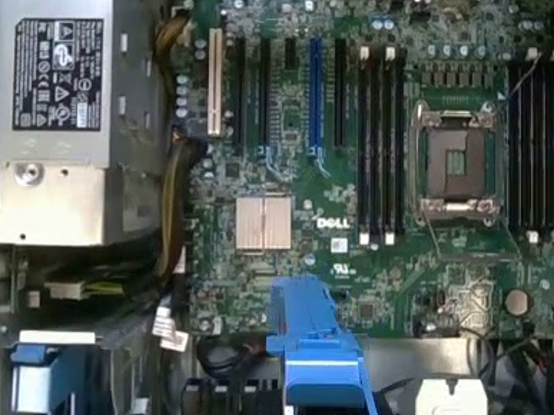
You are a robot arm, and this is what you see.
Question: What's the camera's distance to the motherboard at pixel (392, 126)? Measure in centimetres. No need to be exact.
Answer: About 46 cm from the camera.

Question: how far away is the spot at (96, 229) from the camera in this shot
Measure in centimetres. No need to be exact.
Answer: The spot at (96, 229) sits about 32 cm away.

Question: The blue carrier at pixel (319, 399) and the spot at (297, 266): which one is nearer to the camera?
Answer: The nearer one is the blue carrier at pixel (319, 399).

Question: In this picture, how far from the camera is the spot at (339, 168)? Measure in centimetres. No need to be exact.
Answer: 46 cm from the camera.

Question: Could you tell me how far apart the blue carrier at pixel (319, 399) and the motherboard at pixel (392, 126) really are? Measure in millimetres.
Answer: ~379 mm

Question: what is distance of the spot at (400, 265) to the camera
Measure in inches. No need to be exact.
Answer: The depth is 18 in.

